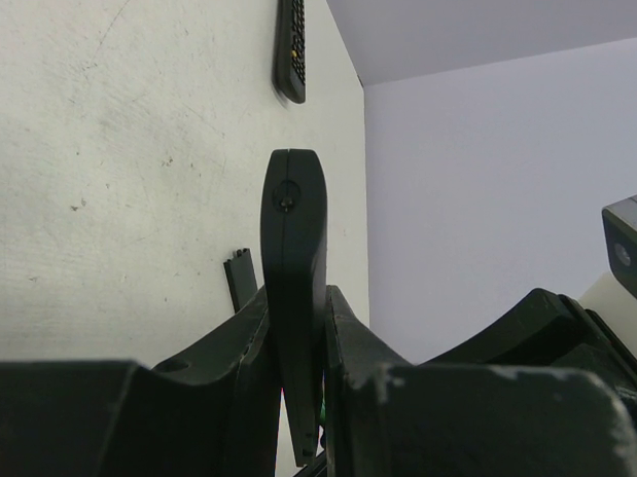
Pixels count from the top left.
i need the depth for the point at (602, 105)
A. 162.3 centimetres
B. 79.3 centimetres
C. 38.7 centimetres
B.
Distance of the point at (534, 298) from the lens?
A. 18.5 centimetres
B. 29.3 centimetres
C. 73.0 centimetres
D. 46.2 centimetres
A.
Where along the depth axis is the point at (280, 169), counting from the camera?
A. 8.1 centimetres
B. 17.7 centimetres
A.
I want the one farther from the camera, the point at (562, 163) or the point at (257, 426).
A. the point at (257, 426)
B. the point at (562, 163)
B.
Distance of the point at (242, 124) from the lens?
A. 37.6 centimetres
B. 19.0 centimetres
A.
How far is the point at (434, 266) from me, looking through this camera?
A. 153.9 centimetres
B. 84.1 centimetres
B.
distance the point at (280, 169) and the point at (242, 124)
A. 8.7 centimetres
B. 31.5 centimetres
C. 16.6 centimetres
D. 59.8 centimetres
B.
